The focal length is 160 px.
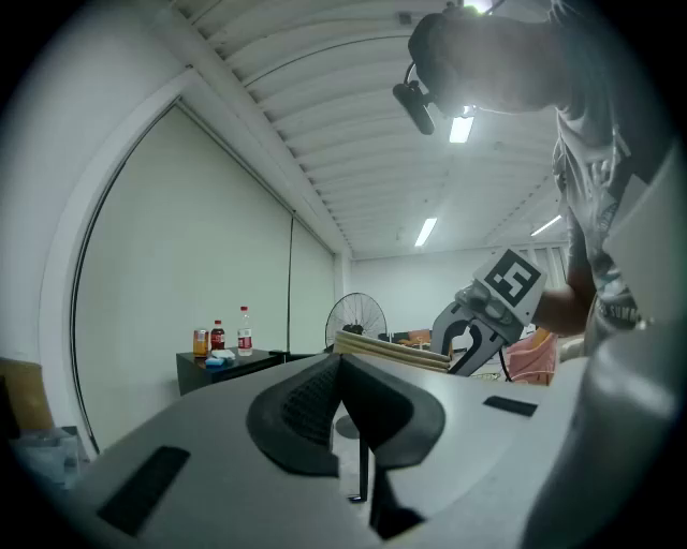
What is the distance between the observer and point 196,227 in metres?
0.836

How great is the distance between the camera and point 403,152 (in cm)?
158.2

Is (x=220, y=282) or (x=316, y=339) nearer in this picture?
(x=220, y=282)

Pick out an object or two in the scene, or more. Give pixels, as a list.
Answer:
- container [393, 352]

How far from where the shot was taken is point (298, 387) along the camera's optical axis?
0.202 ft

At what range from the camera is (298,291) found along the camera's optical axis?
2096 millimetres

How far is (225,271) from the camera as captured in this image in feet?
3.476

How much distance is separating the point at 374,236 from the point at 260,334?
10.192 ft

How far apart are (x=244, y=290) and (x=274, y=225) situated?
848 mm

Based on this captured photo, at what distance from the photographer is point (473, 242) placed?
3.736 m

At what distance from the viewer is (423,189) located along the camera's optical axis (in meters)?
2.178

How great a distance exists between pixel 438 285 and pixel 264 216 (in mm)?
4101

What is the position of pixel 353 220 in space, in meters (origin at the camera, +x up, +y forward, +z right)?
(1.048, 3.045, 0.197)

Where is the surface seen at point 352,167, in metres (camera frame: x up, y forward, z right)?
(1.352, 1.833, 0.115)

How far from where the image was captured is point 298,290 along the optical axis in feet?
6.889

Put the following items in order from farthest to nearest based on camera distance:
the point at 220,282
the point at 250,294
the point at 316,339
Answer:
1. the point at 316,339
2. the point at 250,294
3. the point at 220,282

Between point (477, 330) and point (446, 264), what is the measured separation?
459.6 centimetres

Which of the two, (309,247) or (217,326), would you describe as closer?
(217,326)
